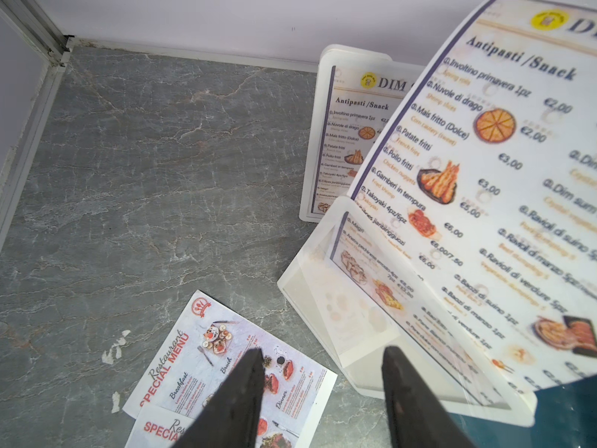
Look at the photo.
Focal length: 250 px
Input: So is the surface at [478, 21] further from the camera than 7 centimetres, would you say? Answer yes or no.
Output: Yes
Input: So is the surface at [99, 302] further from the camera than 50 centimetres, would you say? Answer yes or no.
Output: No
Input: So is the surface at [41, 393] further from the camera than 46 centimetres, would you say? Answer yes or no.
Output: No
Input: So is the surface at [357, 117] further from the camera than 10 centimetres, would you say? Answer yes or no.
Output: Yes
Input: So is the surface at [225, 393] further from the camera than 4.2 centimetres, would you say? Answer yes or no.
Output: Yes
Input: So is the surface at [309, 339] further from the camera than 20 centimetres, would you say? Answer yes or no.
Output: Yes
